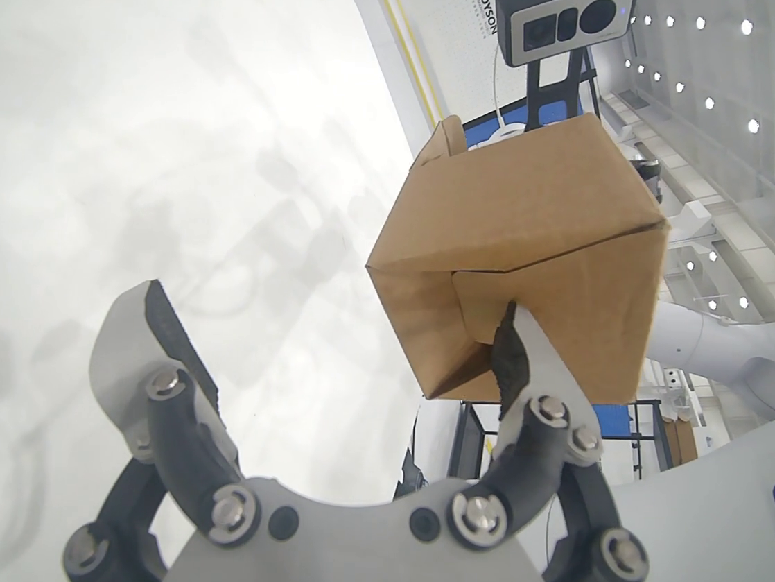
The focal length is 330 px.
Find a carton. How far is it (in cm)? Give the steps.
Location: (523, 223)
Edge pixels: (370, 252), (663, 260)
Size in pixels = √((663 - 370)² + (260 - 252)²) = 293 px
True size ≈ 8.4 cm
Depth = focal length × true size / size in pixels = 330 × 8.4 / 293 = 9.5 cm
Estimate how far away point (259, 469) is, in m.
0.264
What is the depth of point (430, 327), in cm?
12.8
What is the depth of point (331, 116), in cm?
43.3
